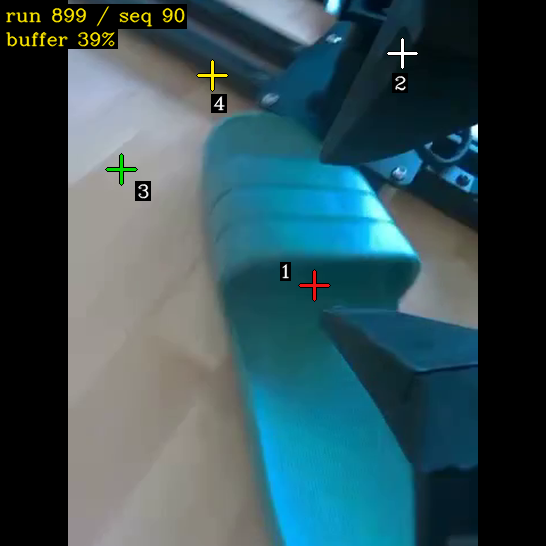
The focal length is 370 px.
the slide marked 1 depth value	7.6 inches
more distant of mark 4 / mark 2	mark 4
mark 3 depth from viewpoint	10.0 inches
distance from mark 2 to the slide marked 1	5.5 inches
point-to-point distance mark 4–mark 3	4.8 inches
